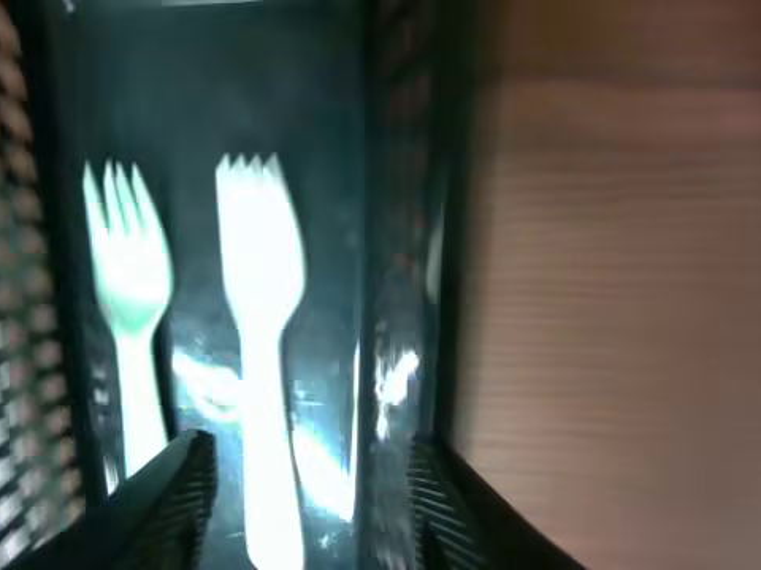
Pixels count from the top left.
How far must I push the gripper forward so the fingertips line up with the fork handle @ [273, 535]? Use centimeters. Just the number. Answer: 7.9
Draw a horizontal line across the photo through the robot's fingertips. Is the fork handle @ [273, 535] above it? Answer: no
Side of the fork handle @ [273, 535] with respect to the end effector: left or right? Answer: left
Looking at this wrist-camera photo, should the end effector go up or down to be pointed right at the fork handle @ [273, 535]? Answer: down
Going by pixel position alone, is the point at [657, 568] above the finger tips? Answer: no
